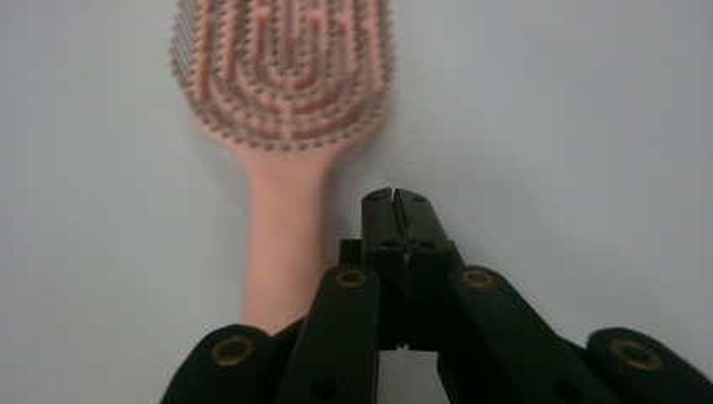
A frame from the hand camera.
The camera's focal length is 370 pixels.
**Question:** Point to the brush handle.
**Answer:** (288, 228)

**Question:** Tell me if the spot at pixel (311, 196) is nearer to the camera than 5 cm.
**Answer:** No

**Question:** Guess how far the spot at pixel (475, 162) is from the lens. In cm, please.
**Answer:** 13.6

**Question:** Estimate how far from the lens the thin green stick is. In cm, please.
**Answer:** Can't see any thin green stick

